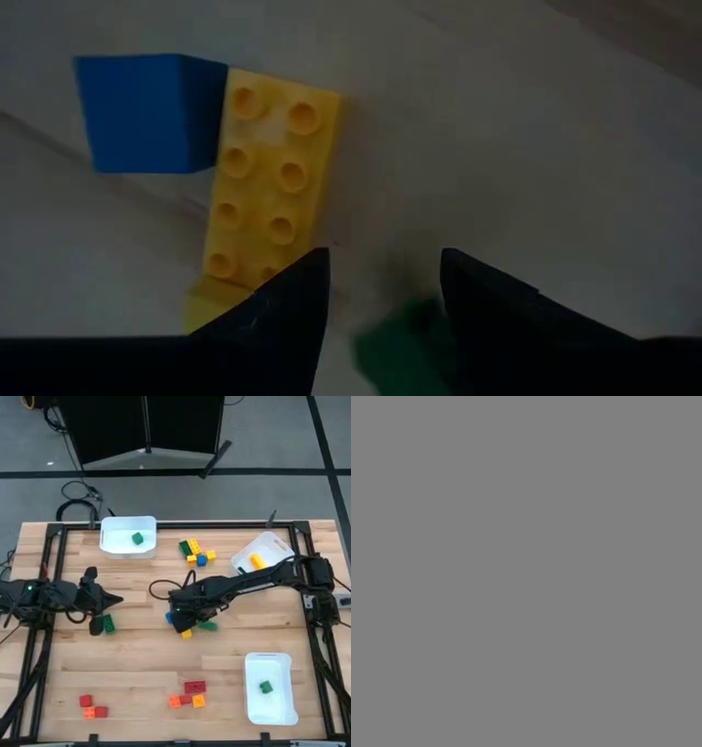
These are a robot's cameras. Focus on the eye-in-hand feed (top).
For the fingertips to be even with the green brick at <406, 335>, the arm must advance 0.6 centimetres.
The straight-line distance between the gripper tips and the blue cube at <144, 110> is 8.0 centimetres.
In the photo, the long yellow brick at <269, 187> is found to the left of the gripper.
